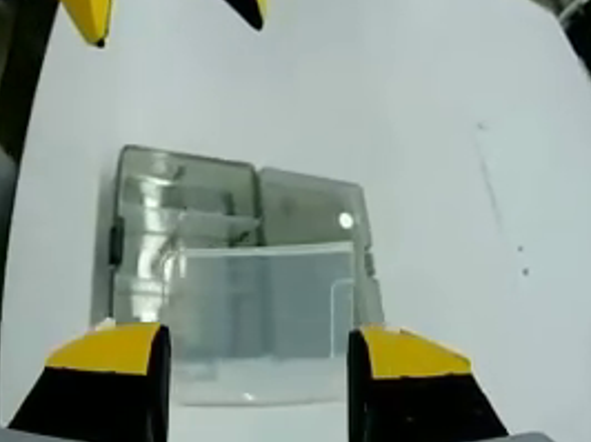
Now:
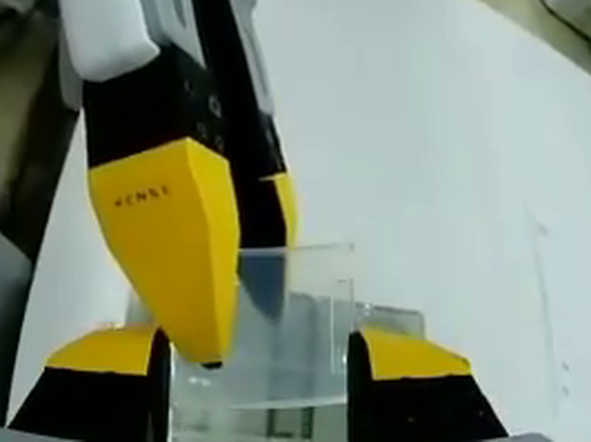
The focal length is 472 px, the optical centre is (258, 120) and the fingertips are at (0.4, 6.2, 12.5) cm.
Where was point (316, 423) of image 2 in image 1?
[272, 268]
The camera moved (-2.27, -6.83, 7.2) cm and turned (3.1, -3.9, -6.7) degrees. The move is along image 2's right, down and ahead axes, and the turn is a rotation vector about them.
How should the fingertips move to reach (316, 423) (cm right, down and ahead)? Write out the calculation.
In image 1: (272, 268)
Lens distortion: too large to triangulate
Depth ≈ 28.3 cm
Right of the camera ≈ 4.1 cm
Down from the camera ≈ 21.5 cm
Offset = (right, down, depth) − fingertips = (4.1, 21.5, 28.3) − (0.4, 6.2, 12.5) = (3.7, 15.3, 15.8) cm
Would closing now pinch that exact spot? no
